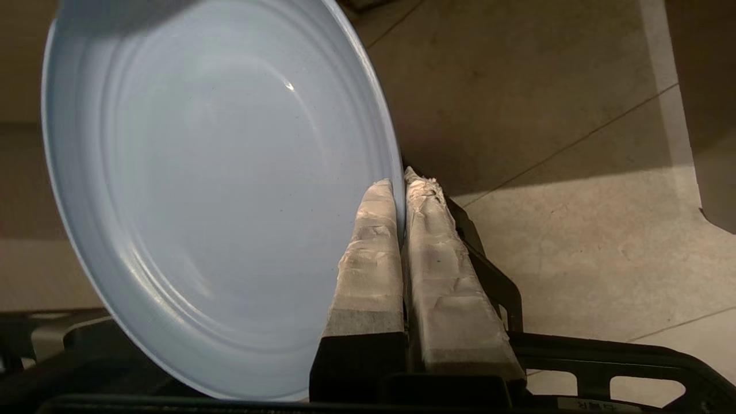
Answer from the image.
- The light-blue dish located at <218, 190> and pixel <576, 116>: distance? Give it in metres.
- About 0.565 metres
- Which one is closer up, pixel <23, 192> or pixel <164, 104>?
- Pixel <164, 104>
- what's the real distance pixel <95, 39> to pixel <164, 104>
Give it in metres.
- About 0.036 metres
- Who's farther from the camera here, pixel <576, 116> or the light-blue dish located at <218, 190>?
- Pixel <576, 116>
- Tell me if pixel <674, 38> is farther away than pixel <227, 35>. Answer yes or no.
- Yes
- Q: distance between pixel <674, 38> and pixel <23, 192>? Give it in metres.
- About 1.288 metres
